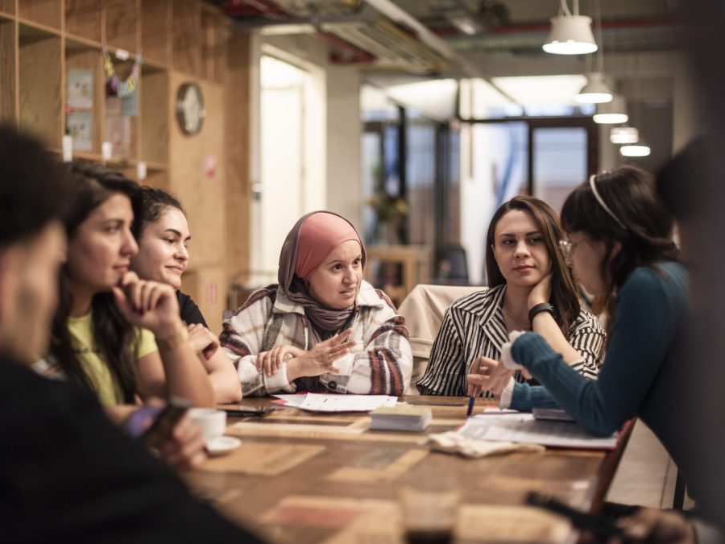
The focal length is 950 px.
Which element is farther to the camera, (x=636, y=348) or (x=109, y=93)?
(x=109, y=93)

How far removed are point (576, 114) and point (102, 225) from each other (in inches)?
516

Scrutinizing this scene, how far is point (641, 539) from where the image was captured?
1.50 metres

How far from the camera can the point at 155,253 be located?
297cm

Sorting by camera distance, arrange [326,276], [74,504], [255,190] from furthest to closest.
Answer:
[255,190]
[326,276]
[74,504]

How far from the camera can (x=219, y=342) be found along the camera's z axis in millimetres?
3127

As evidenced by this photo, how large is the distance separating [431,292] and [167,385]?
1663 mm

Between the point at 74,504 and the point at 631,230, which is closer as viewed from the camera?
the point at 74,504

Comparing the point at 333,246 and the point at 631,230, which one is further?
the point at 333,246

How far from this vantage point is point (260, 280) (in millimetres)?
8752

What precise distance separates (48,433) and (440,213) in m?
12.9

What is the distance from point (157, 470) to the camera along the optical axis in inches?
44.6

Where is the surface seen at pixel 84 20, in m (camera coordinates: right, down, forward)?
(-1.75, -1.58, 5.97)

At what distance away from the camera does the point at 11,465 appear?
3.34ft

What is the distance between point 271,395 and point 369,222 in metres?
8.57

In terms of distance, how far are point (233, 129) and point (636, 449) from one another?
4.51 metres

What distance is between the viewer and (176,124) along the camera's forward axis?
23.1ft

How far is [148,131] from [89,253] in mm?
5002

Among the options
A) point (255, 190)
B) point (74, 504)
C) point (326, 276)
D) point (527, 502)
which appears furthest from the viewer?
point (255, 190)

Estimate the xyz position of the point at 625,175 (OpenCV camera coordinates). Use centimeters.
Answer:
(61, -22, 223)

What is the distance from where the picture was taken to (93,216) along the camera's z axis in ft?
7.25

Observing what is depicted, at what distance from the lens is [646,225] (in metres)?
2.22

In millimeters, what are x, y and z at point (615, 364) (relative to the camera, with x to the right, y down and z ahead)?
(559, 205, 2123)
